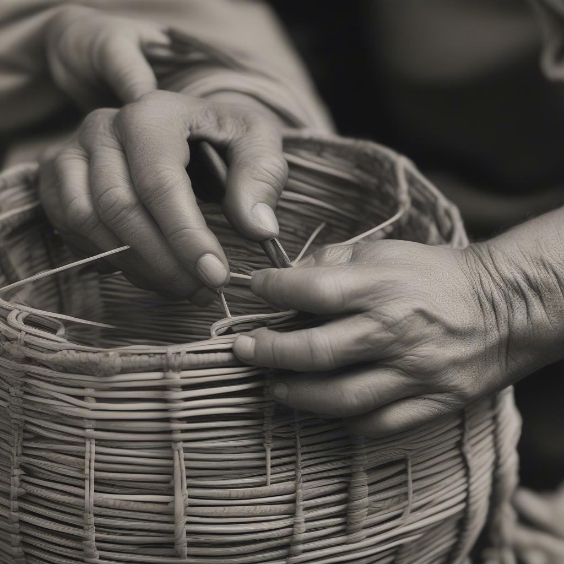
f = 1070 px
Depth to the pointed awl tool, please. Reply in plain English. The range from the camera to the pointed awl tool is 49.6 cm.
